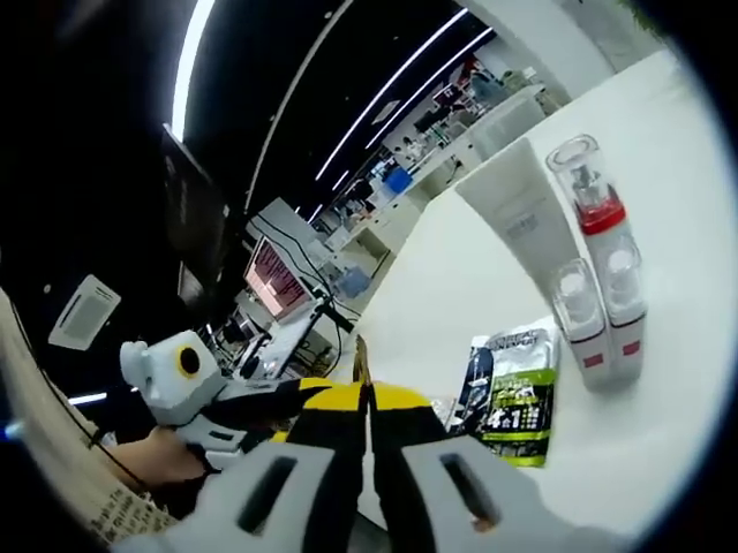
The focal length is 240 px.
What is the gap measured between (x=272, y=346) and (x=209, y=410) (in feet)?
2.020

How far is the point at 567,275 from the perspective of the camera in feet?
0.331

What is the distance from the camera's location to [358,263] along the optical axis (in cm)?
395.4

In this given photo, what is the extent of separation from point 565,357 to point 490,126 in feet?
3.715

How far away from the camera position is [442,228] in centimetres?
73.0

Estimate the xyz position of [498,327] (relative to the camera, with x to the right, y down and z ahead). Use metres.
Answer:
(0.168, 0.066, 0.271)

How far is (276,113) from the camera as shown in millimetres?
2449

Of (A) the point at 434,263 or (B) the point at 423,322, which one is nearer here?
(B) the point at 423,322

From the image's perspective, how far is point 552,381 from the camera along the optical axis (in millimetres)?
155

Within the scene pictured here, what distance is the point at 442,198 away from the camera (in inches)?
39.97

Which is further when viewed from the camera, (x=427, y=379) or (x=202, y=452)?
(x=427, y=379)

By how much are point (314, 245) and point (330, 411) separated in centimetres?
420.3

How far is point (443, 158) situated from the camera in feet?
7.456

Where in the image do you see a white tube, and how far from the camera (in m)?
[516, 219], 0.132 m

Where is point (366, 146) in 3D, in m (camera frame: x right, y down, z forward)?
(-0.019, -3.001, 5.065)

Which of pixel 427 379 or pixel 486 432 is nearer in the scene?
pixel 486 432

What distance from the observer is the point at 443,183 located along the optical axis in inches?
123.03

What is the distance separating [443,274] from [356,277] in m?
3.197

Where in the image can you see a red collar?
[590, 213]
